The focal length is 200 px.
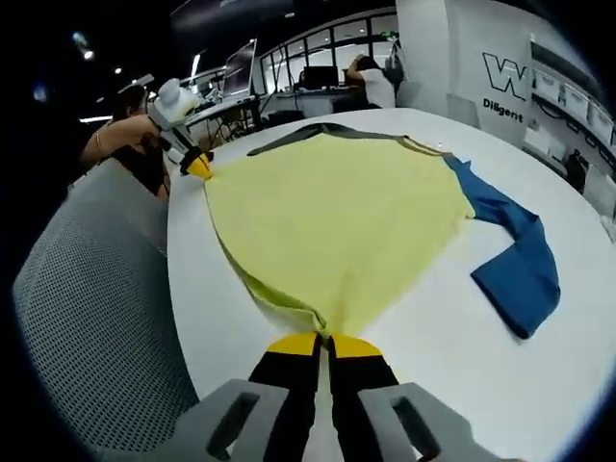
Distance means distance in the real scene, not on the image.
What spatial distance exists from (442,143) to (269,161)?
423 mm

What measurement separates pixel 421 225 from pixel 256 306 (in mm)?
175

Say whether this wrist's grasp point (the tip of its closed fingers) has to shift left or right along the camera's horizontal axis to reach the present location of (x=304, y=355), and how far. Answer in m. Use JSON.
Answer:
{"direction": "left", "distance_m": 0.018}

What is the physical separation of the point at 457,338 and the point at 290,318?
125mm

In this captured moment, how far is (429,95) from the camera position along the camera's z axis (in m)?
1.335

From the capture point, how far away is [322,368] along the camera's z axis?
0.110 metres

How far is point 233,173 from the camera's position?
1.107 ft

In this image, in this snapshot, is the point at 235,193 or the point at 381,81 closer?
the point at 235,193

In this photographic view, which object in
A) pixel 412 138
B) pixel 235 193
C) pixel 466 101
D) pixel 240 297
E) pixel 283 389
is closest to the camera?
pixel 283 389

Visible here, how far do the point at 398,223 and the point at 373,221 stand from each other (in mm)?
27

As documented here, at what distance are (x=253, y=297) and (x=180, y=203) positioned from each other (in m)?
0.263

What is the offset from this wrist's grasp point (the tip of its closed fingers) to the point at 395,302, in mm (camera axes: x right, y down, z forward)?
(45, -10, 11)

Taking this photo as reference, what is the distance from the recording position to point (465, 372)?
0.294 ft

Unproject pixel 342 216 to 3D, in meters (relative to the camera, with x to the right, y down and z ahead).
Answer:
(0.024, -0.027, 0.215)

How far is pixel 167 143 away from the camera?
250 millimetres

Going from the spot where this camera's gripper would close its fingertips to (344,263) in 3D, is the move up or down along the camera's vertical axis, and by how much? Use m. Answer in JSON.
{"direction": "up", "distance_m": 0.037}

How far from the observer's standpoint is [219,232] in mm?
217

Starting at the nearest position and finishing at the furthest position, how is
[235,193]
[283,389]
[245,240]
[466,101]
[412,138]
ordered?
[283,389] → [245,240] → [235,193] → [412,138] → [466,101]

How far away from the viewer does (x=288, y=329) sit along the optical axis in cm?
13.3

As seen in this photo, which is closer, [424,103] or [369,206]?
[369,206]

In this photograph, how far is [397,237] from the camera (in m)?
0.185

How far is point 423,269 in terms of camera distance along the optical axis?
15.7cm

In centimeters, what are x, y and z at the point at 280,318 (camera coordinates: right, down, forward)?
(-2.9, 5.6, 14.0)

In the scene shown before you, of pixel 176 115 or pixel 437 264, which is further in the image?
pixel 176 115

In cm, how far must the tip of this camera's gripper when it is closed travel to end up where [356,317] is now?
1.6

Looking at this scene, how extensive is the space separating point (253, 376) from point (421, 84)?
89.60 inches

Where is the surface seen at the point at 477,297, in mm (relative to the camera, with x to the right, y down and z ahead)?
(134, 48, 128)
